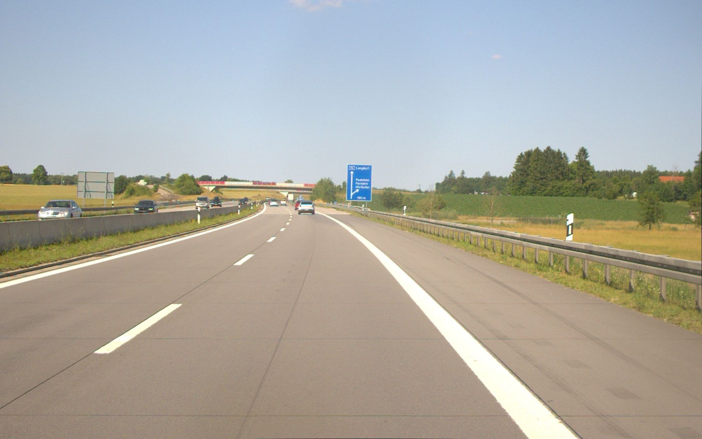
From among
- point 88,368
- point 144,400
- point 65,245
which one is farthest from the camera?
point 65,245

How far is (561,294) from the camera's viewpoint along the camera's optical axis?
20.3m

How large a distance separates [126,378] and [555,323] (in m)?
6.73

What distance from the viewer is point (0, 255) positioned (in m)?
28.9

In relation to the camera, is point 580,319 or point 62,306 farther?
point 62,306

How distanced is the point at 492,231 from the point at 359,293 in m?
20.7

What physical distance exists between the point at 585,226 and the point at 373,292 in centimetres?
674

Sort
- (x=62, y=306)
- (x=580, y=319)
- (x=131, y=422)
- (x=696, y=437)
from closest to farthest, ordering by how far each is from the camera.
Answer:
(x=696, y=437) < (x=131, y=422) < (x=580, y=319) < (x=62, y=306)

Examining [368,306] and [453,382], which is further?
[368,306]

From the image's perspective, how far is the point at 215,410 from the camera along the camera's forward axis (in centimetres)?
907

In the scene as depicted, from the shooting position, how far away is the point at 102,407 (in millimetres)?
9236

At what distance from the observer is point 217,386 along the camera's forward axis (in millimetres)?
10267

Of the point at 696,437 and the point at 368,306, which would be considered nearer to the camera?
the point at 696,437

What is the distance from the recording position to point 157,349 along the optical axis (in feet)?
41.7

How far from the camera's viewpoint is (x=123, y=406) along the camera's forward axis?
924cm

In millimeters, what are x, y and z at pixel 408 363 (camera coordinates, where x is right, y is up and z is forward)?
(570, -1392, 11857)

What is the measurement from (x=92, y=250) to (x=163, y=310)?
18.7 meters

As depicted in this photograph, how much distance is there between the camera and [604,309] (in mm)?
17685

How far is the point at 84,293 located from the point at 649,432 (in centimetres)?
1356

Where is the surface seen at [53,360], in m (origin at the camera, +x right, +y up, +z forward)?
(-2.80, -1.37, 11.90)

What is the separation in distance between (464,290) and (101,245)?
1834 centimetres

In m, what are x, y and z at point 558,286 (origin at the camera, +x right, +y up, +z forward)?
(3.74, -1.27, 22.33)

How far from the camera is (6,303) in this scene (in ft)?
59.9
